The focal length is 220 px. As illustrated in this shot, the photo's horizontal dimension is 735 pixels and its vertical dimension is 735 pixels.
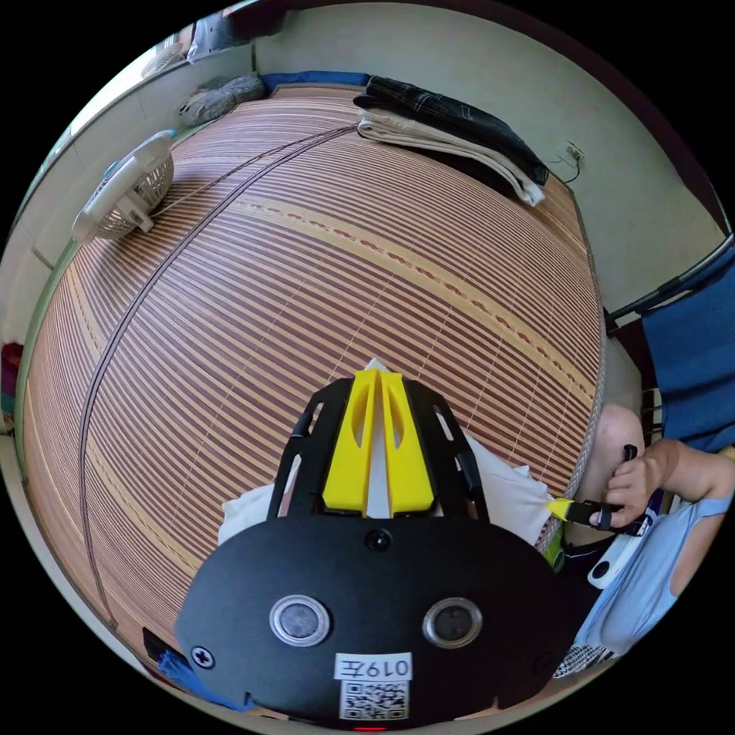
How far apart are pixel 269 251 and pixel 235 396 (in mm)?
209

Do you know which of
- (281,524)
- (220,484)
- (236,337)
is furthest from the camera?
(236,337)

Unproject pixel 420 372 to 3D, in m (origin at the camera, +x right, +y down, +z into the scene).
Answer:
(0.060, 0.005, 0.241)

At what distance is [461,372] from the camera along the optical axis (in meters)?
0.252

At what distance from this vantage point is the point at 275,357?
233 millimetres

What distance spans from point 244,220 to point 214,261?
0.352 feet

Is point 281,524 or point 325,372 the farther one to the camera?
point 325,372

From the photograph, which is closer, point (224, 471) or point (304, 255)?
point (224, 471)

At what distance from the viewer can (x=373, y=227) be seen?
12.95 inches

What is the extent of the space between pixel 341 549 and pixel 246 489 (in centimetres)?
21.2

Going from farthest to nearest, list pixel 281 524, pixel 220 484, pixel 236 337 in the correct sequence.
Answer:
1. pixel 236 337
2. pixel 220 484
3. pixel 281 524

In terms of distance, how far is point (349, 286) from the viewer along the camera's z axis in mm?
262

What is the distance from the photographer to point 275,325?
242 millimetres

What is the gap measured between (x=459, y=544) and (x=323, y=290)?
0.267 m

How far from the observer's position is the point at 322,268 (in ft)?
0.865

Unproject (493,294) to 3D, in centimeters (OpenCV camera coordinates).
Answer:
(21.2, -12.6, 31.9)

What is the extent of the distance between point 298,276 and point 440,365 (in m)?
0.210

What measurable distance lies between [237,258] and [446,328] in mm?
319

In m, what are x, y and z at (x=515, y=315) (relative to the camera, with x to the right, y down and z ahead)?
(0.259, -0.093, 0.320)

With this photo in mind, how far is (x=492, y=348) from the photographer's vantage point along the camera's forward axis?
286 mm

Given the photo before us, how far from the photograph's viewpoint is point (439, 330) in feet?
0.882

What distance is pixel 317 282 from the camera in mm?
256

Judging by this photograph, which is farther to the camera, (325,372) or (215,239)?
(215,239)
